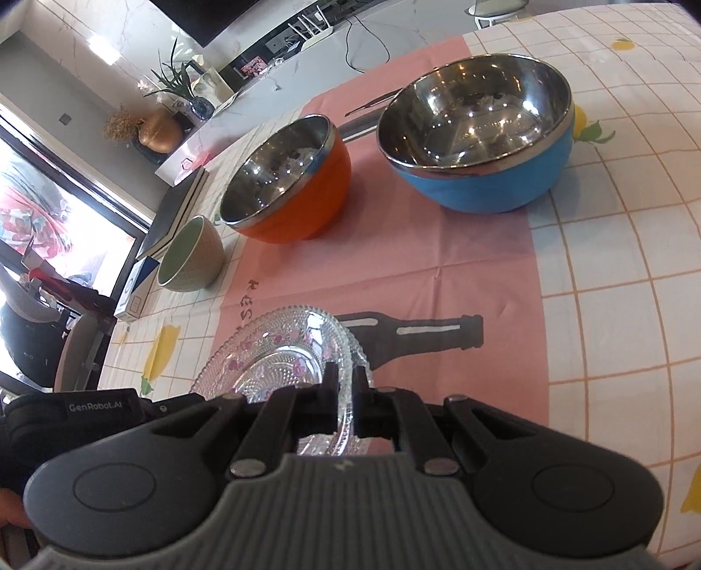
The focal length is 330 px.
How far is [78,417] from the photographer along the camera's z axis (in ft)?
0.38

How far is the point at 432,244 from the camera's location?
219 mm

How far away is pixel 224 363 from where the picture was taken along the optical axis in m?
0.20

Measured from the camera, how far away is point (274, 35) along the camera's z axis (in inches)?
56.24

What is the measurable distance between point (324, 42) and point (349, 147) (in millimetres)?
1431

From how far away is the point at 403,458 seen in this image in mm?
58

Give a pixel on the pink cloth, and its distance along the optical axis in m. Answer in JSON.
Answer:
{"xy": [438, 263], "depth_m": 0.209}

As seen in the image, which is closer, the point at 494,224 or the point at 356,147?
the point at 494,224

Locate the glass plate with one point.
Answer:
(281, 351)

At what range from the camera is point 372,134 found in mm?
331

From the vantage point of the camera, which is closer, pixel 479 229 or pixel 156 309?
pixel 479 229

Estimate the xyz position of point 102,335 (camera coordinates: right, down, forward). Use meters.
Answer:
(-1.030, 0.172, 1.106)

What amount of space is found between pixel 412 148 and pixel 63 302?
4.938ft

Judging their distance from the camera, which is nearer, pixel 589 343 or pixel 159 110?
pixel 589 343

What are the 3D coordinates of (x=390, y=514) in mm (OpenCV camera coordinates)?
(7, 35, 44)

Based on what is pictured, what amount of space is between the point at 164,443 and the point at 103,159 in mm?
2873

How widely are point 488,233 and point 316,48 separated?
164.5 centimetres

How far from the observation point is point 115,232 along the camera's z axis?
90.14 inches

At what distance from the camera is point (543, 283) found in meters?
0.16
